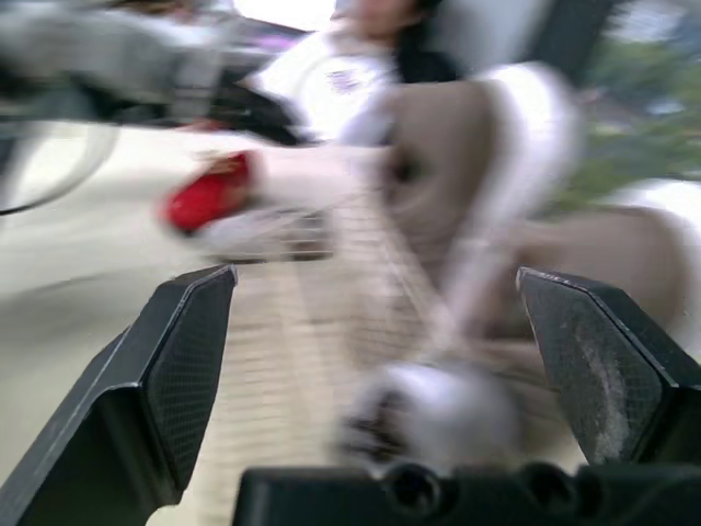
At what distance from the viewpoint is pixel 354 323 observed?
1.415 feet

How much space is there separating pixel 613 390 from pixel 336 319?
371 millimetres

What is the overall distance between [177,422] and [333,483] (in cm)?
3.4

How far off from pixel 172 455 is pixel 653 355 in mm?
76

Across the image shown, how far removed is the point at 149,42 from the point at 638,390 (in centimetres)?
37.7

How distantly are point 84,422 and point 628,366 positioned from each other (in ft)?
0.260

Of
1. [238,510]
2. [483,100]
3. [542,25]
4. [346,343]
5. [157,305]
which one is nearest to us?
[238,510]

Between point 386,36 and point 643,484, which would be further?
point 386,36

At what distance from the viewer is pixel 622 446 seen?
0.221ft

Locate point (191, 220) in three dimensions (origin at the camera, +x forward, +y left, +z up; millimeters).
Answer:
(468, 176, 47)

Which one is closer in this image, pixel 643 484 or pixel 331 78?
pixel 643 484

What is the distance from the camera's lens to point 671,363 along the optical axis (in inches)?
2.47

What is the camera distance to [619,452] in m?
0.068

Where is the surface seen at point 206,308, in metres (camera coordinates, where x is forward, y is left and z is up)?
(0.083, 0.028, -0.009)

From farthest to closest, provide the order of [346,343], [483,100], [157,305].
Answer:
[346,343]
[483,100]
[157,305]

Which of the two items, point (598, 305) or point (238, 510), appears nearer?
point (238, 510)

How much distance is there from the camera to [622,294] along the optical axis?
7.9 centimetres

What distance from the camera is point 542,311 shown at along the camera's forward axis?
3.67 inches

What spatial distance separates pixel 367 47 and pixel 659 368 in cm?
96.6

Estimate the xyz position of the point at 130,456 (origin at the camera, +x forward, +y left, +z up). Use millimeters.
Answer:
(62, 32, -28)

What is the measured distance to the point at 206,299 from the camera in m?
0.083

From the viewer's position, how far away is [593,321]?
2.96 inches

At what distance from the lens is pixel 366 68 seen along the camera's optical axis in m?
0.851
